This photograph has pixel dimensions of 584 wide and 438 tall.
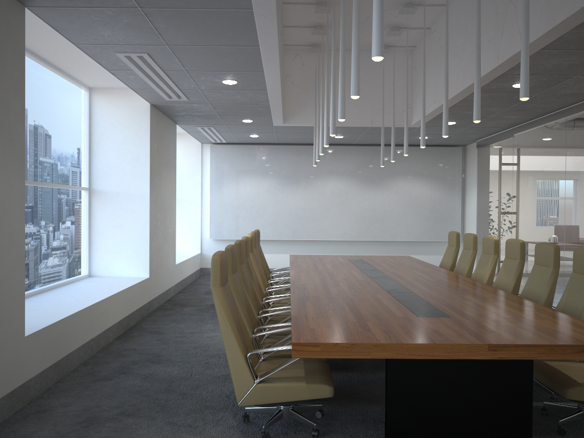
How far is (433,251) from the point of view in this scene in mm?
13514

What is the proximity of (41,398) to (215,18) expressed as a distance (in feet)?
12.6

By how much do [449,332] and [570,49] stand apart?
12.3 feet

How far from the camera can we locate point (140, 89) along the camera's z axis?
24.3 feet

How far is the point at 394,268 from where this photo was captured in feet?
24.8

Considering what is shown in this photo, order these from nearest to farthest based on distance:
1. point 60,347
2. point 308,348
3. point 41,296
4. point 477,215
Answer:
point 308,348, point 60,347, point 41,296, point 477,215

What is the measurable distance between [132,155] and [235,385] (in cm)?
566

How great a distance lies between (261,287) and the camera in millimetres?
6696

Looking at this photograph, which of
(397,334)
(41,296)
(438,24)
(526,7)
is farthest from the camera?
(438,24)

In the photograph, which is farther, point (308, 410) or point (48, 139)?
point (48, 139)

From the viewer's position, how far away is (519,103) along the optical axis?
8.15m

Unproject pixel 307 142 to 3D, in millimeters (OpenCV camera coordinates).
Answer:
(406, -1970, 13088)

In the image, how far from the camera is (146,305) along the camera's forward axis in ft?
27.2

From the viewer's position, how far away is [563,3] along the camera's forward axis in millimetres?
4598

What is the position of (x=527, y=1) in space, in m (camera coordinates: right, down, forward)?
(1.83, -1.69, 3.94)

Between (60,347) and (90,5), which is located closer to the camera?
(90,5)

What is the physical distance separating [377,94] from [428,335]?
759 cm

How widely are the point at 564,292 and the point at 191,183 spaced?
10.0 meters

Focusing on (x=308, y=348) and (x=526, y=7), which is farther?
(x=526, y=7)

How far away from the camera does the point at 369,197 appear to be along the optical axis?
13272mm

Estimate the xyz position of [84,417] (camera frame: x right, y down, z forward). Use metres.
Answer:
(-1.73, 1.65, 4.21)

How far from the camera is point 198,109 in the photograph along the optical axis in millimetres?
8906

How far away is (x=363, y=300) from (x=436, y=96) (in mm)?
5056
